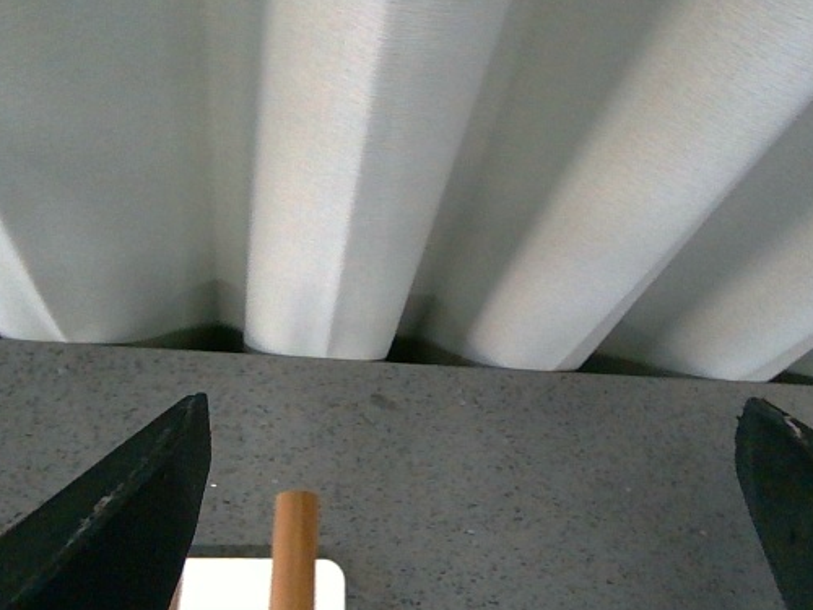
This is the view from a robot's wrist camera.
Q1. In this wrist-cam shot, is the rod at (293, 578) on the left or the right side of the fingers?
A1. Left.

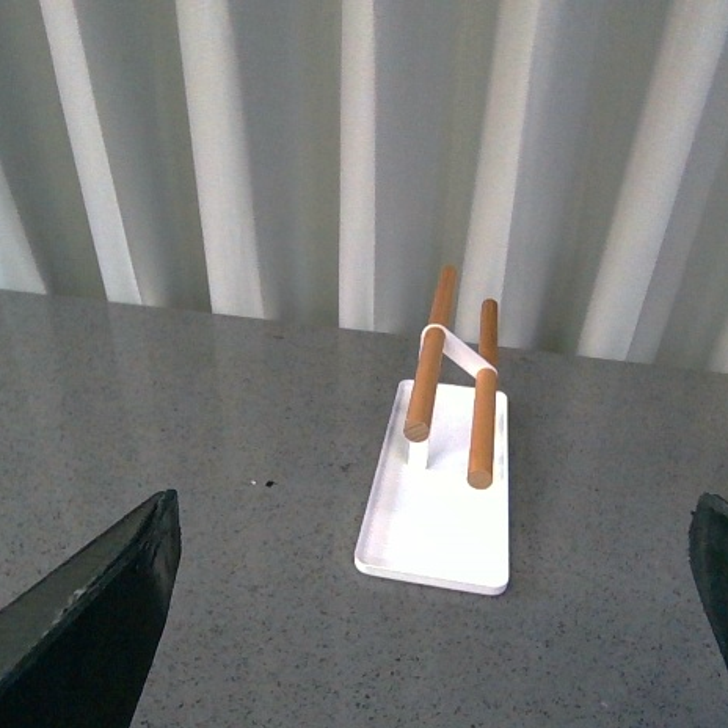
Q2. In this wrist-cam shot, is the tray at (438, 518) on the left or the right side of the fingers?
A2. Right.

